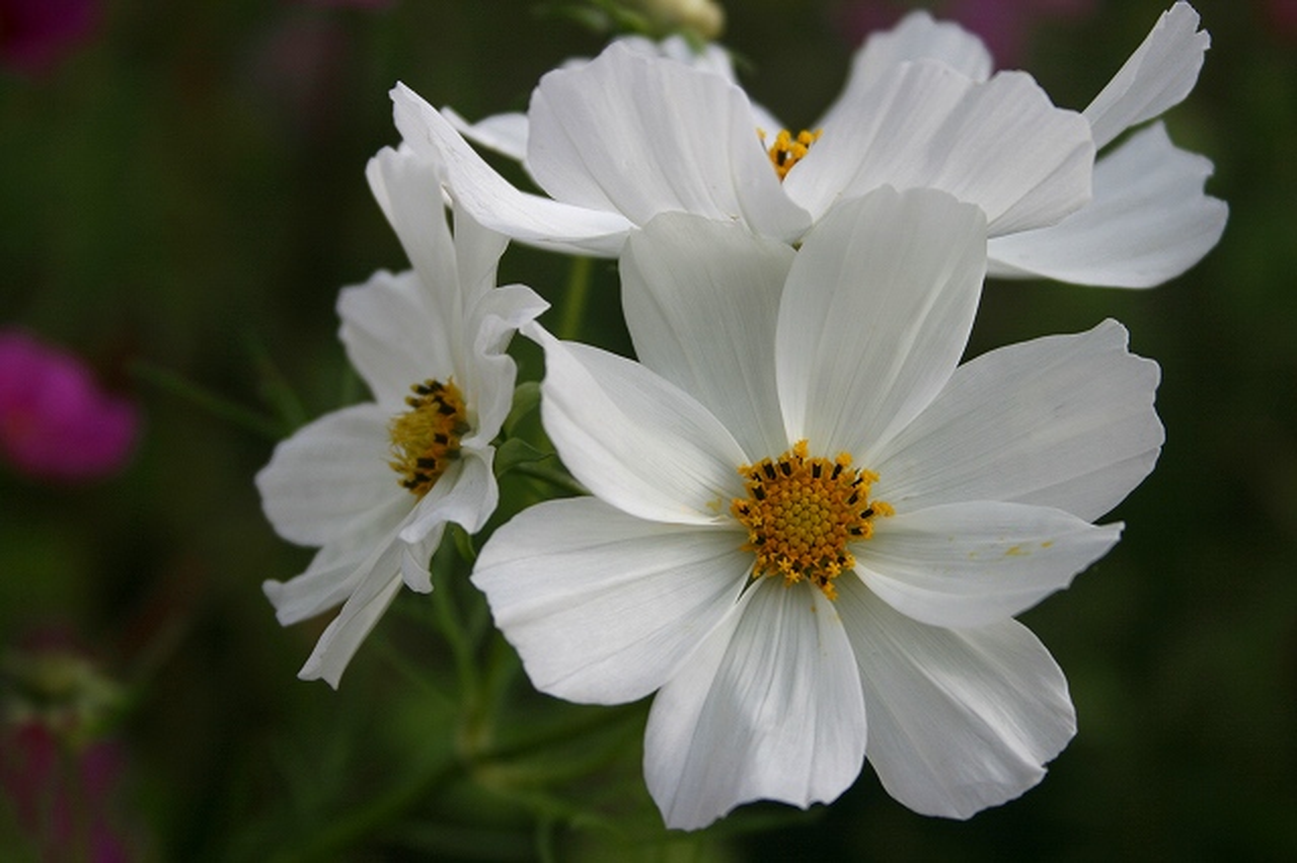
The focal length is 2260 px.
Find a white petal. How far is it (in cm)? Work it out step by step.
Position in the image: (955, 146)
Edge pixels: (817, 142), (1093, 154)
Apparent span = sqrt((1093 - 817)^2 + (154 - 142)^2) = 276 px
Physical span ≈ 2.9 cm
Distance from the camera = focal length * physical span / apparent span = 2260 * 2.9 / 276 = 23.7 cm
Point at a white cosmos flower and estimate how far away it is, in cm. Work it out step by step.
Position in the image: (886, 517)
Edge pixels: (576, 699), (1111, 323)
Apparent span = sqrt((1111 - 576)^2 + (699 - 323)^2) = 654 px
Physical span ≈ 7.0 cm
Distance from the camera = focal length * physical span / apparent span = 2260 * 7.0 / 654 = 24.2 cm
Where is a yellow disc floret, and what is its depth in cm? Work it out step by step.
Position in the image: (805, 515)
Edge pixels: (742, 523), (890, 507)
Apparent span = sqrt((890 - 742)^2 + (523 - 507)^2) = 149 px
Physical span ≈ 1.7 cm
Distance from the camera = focal length * physical span / apparent span = 2260 * 1.7 / 149 = 25.8 cm
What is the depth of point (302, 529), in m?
0.28
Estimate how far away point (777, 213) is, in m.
0.24
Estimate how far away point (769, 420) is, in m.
0.26
